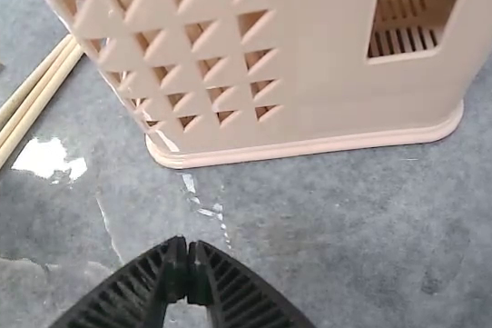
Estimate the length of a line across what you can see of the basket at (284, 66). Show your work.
True size ≈ 13.0 cm
Opposite edges: (98, 67), (480, 67)
Size in pixels = 480 − 98 = 382 px
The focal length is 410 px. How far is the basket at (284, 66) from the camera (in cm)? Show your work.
Distance from the camera = focal length × true size / size in pixels = 410 × 13.0 / 382 = 14.0 cm
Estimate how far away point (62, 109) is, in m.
0.230
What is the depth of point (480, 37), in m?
0.127
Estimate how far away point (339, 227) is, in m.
0.173
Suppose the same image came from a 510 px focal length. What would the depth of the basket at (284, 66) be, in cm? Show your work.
Distance from the camera = focal length × true size / size in pixels = 510 × 13.0 / 382 = 17.4 cm
